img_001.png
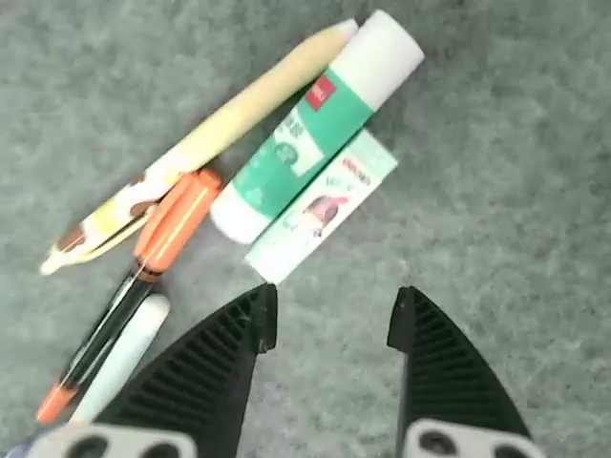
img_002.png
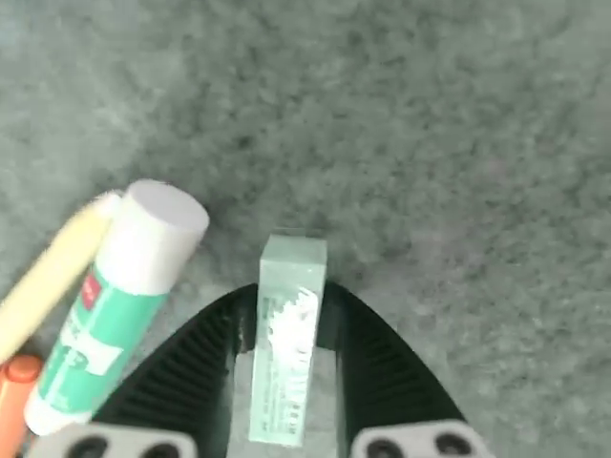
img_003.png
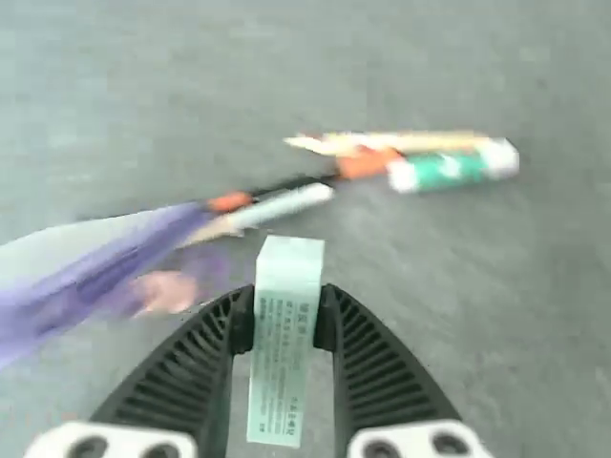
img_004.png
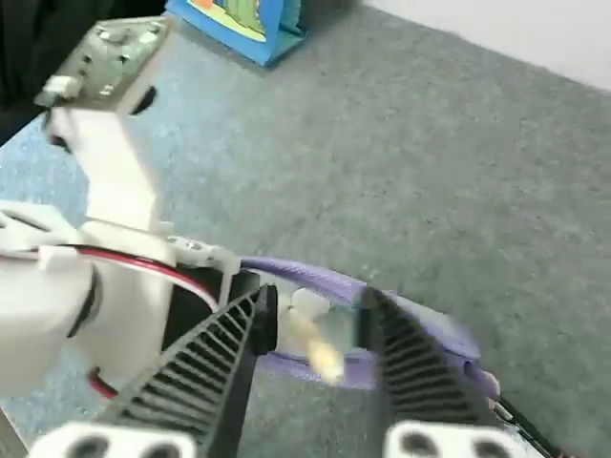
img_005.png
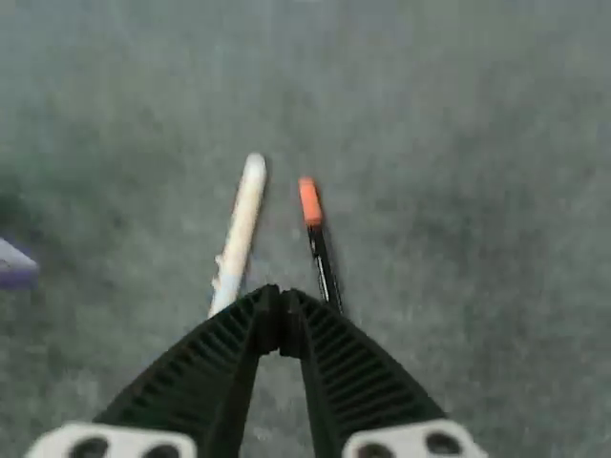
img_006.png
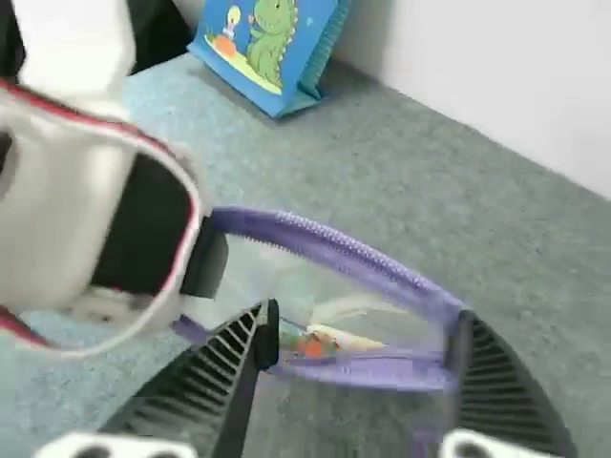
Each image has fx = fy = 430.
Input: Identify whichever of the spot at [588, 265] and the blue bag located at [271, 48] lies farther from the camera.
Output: The blue bag located at [271, 48]
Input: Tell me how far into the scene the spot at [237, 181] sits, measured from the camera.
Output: 40.4 centimetres
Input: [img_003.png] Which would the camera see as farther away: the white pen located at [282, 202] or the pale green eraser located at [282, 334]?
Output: The white pen
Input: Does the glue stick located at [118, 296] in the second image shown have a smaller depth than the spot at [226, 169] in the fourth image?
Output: Yep
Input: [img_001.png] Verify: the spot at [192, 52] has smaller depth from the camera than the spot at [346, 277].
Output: Yep
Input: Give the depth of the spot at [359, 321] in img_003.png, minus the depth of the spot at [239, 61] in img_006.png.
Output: -40.0 centimetres
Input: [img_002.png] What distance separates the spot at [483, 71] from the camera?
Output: 10.1 centimetres
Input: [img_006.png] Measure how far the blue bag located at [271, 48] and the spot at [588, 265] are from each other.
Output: 38.7 centimetres
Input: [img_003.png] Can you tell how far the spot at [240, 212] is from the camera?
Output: 31.5 centimetres
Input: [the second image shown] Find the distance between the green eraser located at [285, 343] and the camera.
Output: 11.9 centimetres
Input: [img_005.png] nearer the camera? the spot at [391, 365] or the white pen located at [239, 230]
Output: The spot at [391, 365]
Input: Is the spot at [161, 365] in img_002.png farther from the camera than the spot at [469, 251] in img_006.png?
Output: Nope
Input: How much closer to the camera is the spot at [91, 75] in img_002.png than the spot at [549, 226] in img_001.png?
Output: 5.0 centimetres
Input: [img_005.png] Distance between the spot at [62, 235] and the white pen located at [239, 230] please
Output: 10.0 centimetres
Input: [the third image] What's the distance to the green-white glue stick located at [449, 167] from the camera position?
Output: 29.7 centimetres
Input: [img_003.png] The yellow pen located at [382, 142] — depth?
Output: 31.2 centimetres
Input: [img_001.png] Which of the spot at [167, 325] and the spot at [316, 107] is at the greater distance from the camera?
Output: The spot at [167, 325]
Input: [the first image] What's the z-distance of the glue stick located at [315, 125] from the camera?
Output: 13.9 centimetres
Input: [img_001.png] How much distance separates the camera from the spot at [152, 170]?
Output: 16.1 centimetres
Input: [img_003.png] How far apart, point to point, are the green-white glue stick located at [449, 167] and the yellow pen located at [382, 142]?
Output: 5.0 centimetres
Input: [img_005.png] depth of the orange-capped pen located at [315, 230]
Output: 25.4 centimetres
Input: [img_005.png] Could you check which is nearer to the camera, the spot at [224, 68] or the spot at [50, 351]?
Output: The spot at [50, 351]
